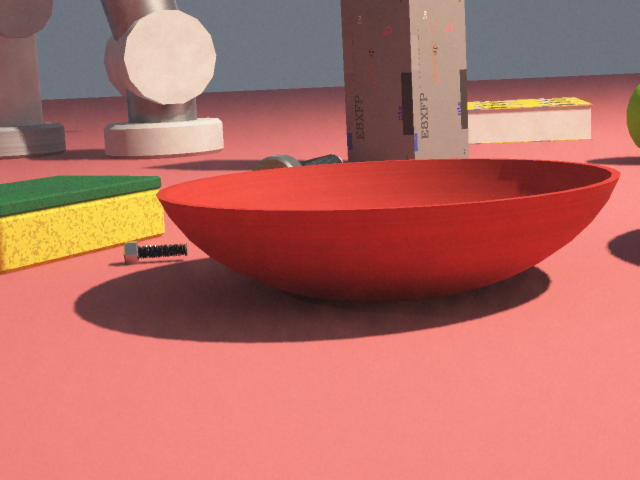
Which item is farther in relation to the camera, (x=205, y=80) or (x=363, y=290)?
(x=205, y=80)

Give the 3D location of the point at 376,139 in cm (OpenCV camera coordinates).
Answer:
(4.5, -7.9, 85.0)

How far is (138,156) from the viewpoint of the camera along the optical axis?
3.554 ft

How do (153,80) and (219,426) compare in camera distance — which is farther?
(153,80)

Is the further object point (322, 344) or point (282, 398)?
point (322, 344)

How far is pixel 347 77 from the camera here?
0.863 metres

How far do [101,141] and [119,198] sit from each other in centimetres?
97.8

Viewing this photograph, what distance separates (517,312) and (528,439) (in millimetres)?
117

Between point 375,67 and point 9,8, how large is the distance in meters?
0.522

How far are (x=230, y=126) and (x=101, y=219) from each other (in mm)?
1224

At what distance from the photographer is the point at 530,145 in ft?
3.313

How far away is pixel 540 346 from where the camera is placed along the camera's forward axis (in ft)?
0.972

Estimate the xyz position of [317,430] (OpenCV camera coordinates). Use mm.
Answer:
(-1, 42, 236)

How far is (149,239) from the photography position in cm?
53.4

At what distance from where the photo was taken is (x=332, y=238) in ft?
1.052

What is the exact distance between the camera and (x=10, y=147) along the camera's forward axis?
1.187 meters

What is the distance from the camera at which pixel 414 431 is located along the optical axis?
23.2 cm

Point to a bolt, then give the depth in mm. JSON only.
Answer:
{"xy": [151, 252], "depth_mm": 463}
